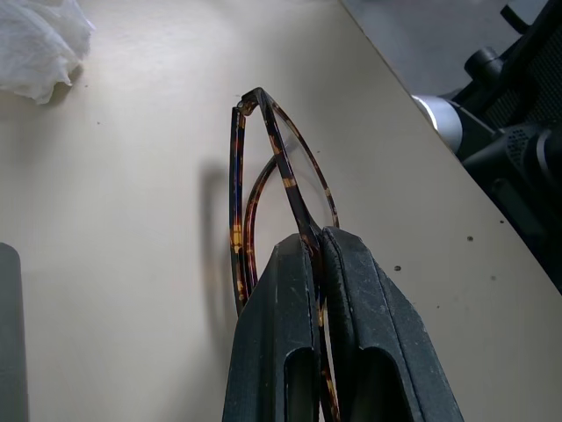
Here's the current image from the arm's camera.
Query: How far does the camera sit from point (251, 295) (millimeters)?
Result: 74 millimeters
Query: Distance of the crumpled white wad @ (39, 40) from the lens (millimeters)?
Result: 140 millimeters
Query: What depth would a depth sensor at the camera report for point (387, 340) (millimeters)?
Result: 61 millimeters
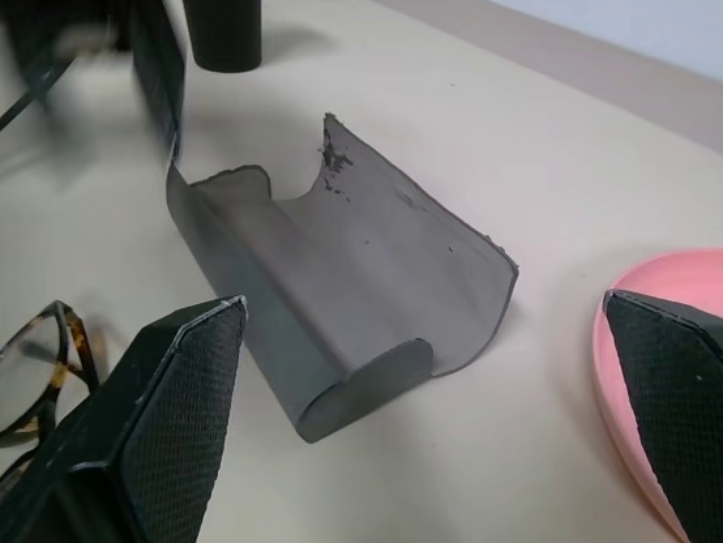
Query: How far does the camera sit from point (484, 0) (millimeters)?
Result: 798 millimeters
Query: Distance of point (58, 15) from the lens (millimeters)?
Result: 175 millimeters
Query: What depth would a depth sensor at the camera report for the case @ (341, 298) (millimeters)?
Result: 254 millimeters
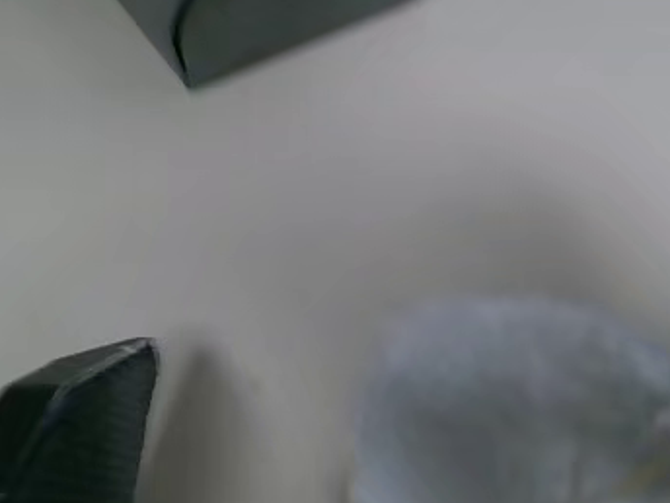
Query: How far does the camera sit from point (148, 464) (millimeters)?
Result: 116 millimeters
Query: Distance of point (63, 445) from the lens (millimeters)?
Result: 70 millimeters
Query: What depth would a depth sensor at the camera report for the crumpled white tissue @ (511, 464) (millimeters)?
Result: 110 millimeters
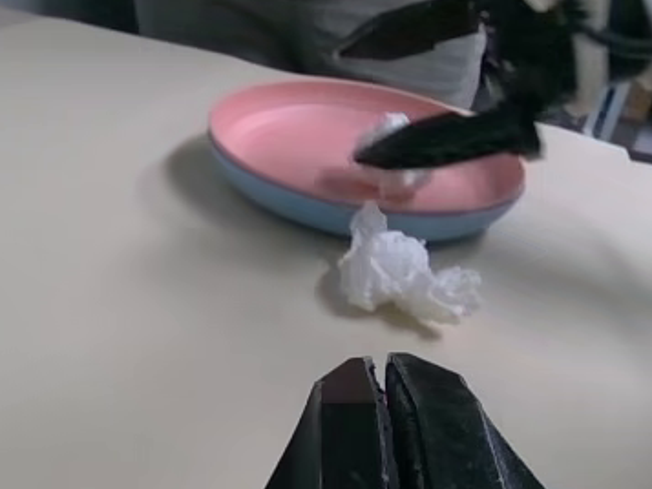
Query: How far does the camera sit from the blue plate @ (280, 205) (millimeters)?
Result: 390 millimeters
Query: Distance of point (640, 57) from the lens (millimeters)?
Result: 344 millimeters
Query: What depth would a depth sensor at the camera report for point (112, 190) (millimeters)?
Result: 411 millimeters
